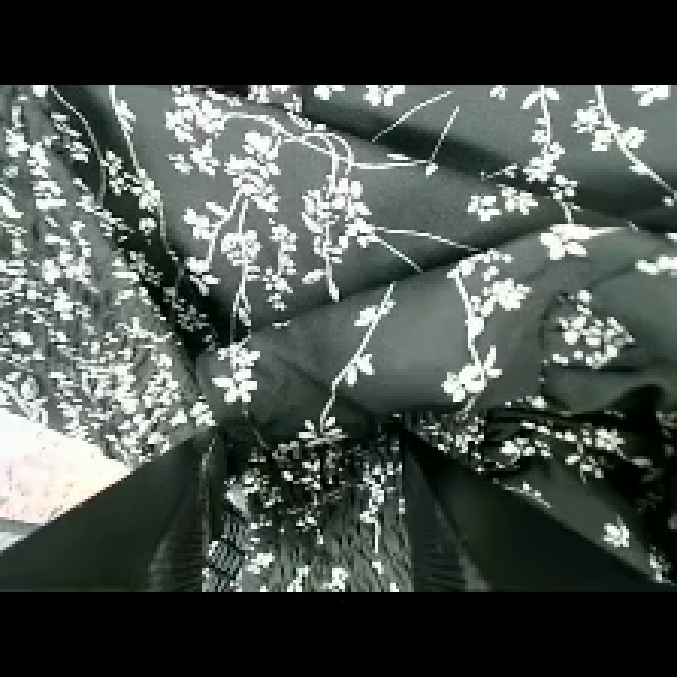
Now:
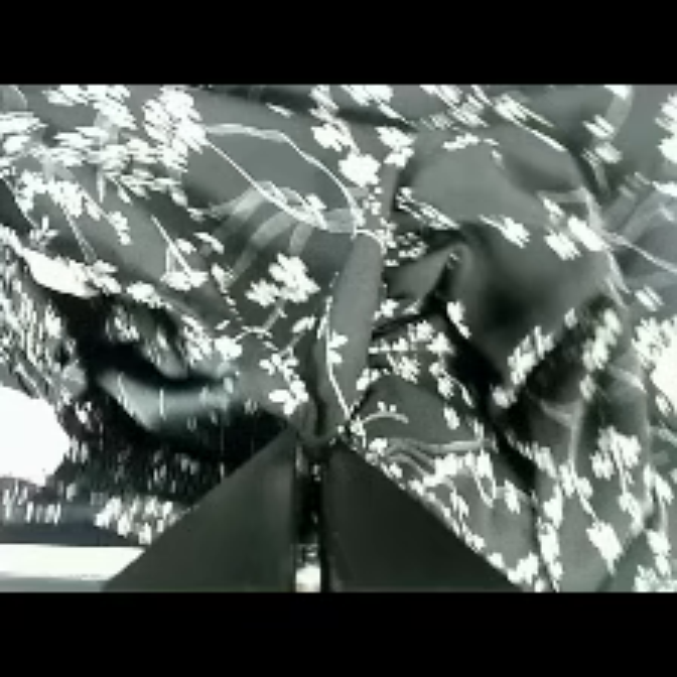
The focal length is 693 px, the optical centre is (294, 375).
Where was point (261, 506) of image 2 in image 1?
on the gripper
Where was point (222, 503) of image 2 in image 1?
on the gripper
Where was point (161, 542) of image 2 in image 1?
on the gripper
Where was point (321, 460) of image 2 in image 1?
on the gripper
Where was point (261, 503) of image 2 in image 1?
on the gripper
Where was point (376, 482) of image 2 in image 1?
on the gripper
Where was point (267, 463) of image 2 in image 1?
on the gripper
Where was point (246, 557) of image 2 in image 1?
on the gripper
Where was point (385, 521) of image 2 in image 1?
on the gripper
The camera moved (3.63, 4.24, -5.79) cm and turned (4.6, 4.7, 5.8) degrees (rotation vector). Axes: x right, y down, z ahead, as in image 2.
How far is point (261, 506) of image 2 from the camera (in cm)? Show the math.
Match in image 1: it moves with the camera, so can't triangulate
Depth by eye ≈ 11.7 cm
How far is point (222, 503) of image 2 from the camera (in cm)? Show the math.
Match in image 1: it moves with the camera, so can't triangulate
Depth by eye ≈ 11.7 cm
